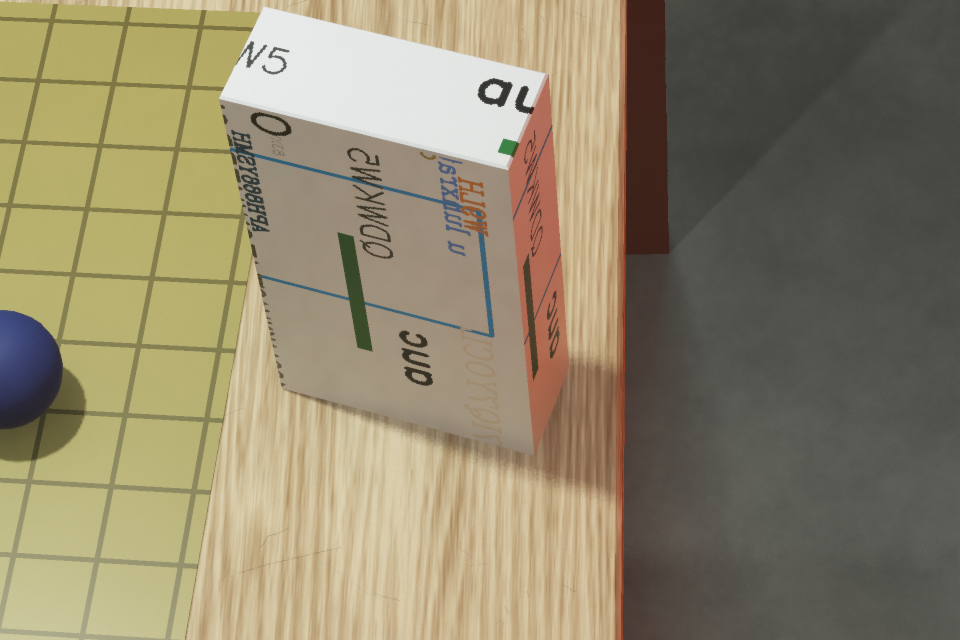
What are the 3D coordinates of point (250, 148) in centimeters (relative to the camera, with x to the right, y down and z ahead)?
(-6.9, -5.2, 92.2)

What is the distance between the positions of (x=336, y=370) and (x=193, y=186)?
111 mm

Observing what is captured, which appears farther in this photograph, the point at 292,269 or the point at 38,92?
the point at 38,92

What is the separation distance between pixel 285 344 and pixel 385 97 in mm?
139

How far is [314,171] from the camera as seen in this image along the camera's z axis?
3.020 feet

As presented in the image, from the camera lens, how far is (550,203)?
0.948 m

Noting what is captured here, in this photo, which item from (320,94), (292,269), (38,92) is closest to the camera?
(320,94)

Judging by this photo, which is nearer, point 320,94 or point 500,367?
point 320,94

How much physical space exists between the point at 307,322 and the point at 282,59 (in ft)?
0.380

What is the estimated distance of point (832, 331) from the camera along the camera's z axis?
5.924 ft

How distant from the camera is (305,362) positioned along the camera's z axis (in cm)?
101.9

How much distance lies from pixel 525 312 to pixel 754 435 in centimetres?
83.3

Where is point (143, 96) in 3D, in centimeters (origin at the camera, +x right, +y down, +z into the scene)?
(-12.2, -8.1, 111.2)

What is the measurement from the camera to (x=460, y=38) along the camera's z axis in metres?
1.119

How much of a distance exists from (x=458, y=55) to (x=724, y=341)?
3.004 feet

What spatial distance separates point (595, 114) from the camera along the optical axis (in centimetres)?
109.6

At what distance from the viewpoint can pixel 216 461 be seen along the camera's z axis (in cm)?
102.6

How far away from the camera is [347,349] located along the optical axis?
1.002 metres

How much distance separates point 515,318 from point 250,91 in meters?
0.113

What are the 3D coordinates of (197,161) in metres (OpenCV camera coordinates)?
(-0.101, -0.056, 1.094)

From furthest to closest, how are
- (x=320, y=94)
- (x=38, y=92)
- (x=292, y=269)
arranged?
(x=38, y=92) → (x=292, y=269) → (x=320, y=94)

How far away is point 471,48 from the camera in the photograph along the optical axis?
111.6 cm
